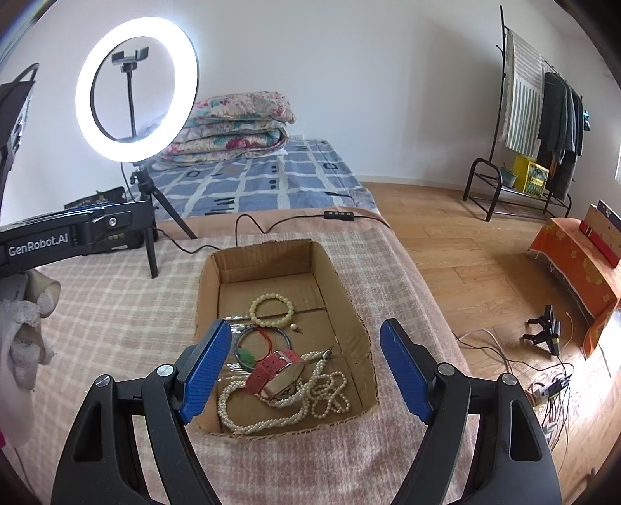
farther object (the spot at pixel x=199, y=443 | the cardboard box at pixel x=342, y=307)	cardboard box at pixel x=342, y=307
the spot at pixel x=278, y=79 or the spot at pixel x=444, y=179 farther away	spot at pixel x=444, y=179
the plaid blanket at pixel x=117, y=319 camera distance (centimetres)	29.7
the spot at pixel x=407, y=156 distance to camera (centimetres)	153.7
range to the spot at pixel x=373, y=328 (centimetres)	30.4
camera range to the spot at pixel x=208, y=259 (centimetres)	32.2
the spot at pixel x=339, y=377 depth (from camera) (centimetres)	24.6
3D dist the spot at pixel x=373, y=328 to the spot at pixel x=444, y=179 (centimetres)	184.8
